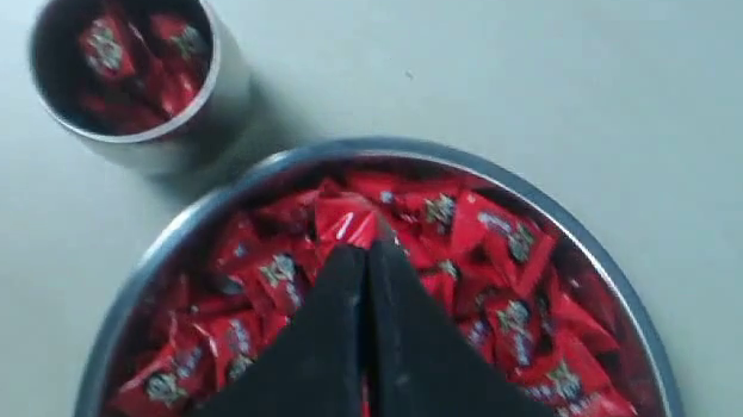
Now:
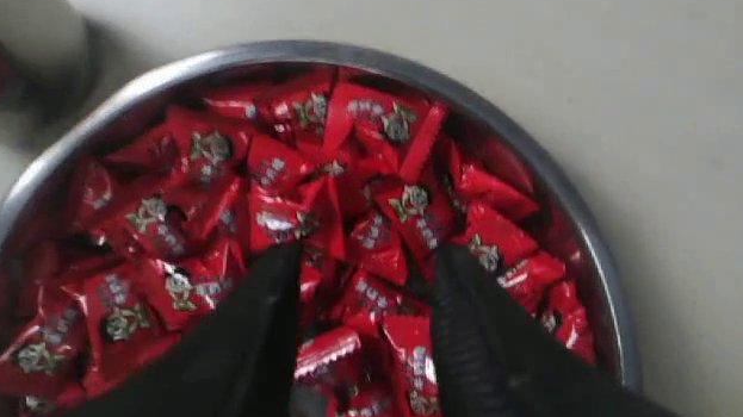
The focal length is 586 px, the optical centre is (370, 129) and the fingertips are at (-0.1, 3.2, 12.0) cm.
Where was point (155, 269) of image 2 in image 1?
[283, 326]
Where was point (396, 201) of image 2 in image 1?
[502, 314]
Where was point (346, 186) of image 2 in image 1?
[461, 288]
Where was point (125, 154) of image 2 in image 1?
[271, 211]
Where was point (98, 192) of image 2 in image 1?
[241, 240]
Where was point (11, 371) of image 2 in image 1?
[139, 395]
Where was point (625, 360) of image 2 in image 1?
out of view
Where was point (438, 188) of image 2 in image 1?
[533, 308]
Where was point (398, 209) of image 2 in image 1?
[502, 320]
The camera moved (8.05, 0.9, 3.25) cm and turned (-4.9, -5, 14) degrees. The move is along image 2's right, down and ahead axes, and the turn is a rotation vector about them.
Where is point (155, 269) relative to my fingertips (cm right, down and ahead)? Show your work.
Same point in image 1: (283, 326)
Lens distortion: small
With the camera's turn undone = (283, 326) rotated by (4.9, 5, -14) degrees = (378, 280)
Parallax in x = 378 - 155 = 223 px
Pixels from centre = 378 - 370 = 8 px
Depth = (focal length × move right - pixels from centre × move ahead) / parallax = (586 × 8.05 - 8 × 3.25) / 223 = (4717.3 - 26) / 223 = 4691.3 / 223 = 21.0 cm
Right of the camera = (x - centre x) × depth / focal length = (155 - 370) × 21.0 / 586 = -7.7 cm
Down from the camera = (y - centre y) × depth / focal length = (269 - 129) × 21.0 / 586 = 5.0 cm
Offset = (right, down, depth) - fingertips = (-7.7, 5.0, 21.0) - (-0.1, 3.2, 12.0) = (-7.6, 1.8, 9.0) cm
Between the fingers? no
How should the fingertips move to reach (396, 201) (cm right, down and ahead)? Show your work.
Same point in image 1: (502, 314)
Lens distortion: small
With the camera's turn undone = (502, 314) rotated by (4.9, 5, -14) degrees = (589, 221)
Parallax in x = 589 - 396 = 193 px
Pixels from centre = 589 - 370 = 219 px
Depth = (focal length × move right - pixels from centre × move ahead) / parallax = (586 × 8.05 - 219 × 3.25) / 193 = (4717.3 - 711.75) / 193 = 4005.55 / 193 = 20.8 cm
Right of the camera = (x - centre x) × depth / focal length = (396 - 370) × 20.8 / 586 = 0.9 cm
Down from the camera = (y - centre y) × depth / focal length = (201 - 129) × 20.8 / 586 = 2.6 cm
Offset = (right, down, depth) - fingertips = (0.9, 2.6, 20.8) - (-0.1, 3.2, 12.0) = (1.0, -0.6, 8.8) cm
Between the fingers? no
